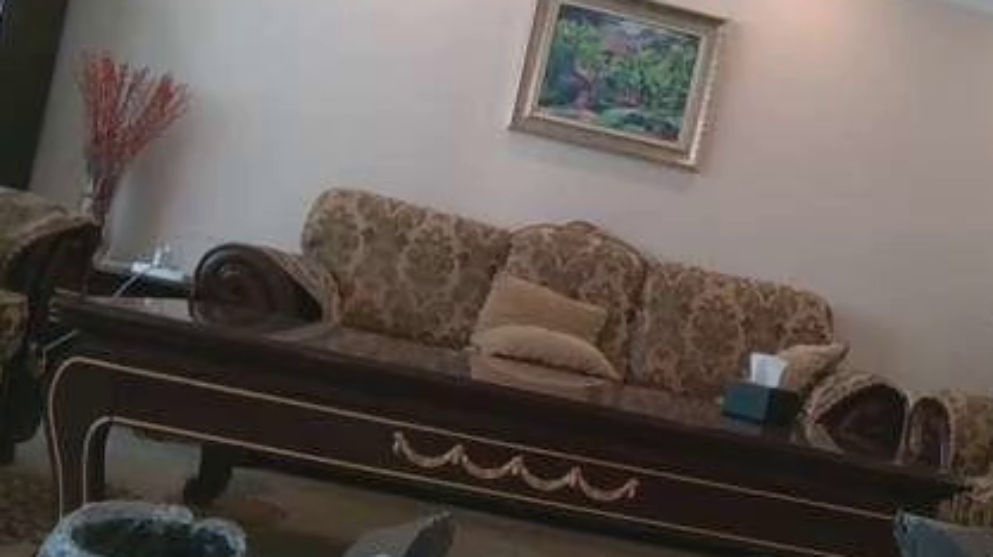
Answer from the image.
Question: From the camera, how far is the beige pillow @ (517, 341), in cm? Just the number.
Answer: 299.9

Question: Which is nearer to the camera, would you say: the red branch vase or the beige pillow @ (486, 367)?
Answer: beige pillow

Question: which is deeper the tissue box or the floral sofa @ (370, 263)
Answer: floral sofa

